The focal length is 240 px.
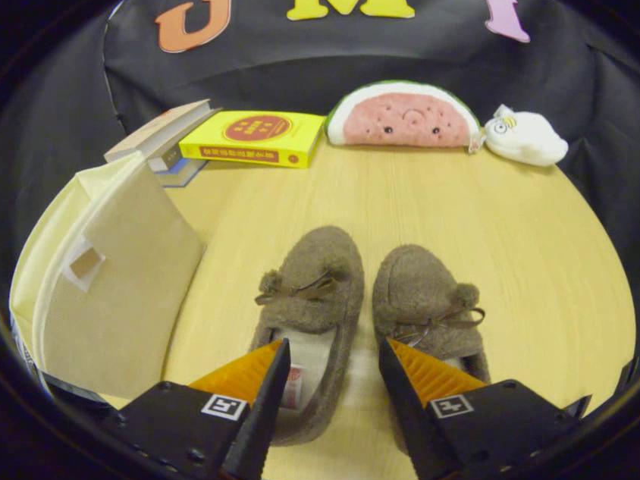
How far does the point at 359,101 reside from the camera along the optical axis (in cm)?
37.2

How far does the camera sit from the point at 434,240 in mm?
277

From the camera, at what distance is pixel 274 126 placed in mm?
445

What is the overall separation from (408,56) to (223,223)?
0.689 metres

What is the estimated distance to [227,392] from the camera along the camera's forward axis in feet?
0.261

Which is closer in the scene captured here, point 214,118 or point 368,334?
point 368,334

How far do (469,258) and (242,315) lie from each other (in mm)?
268

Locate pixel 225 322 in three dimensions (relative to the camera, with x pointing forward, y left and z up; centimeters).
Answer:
(23.5, 10.3, -10.1)

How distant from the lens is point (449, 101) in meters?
0.335

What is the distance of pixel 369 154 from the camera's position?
0.424 meters

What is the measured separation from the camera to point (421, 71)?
1.609 ft

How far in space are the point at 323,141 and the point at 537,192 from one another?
45.0 cm

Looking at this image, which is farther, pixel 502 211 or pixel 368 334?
pixel 502 211

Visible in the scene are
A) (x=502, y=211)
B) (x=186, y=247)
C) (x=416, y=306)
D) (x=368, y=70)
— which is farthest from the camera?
(x=368, y=70)

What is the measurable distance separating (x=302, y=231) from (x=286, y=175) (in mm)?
151

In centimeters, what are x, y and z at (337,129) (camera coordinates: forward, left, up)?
(41.8, -2.8, 23.9)

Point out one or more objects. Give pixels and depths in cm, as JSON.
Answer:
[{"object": "table", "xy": [533, 259], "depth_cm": 22.9}]

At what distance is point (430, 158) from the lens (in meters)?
0.399
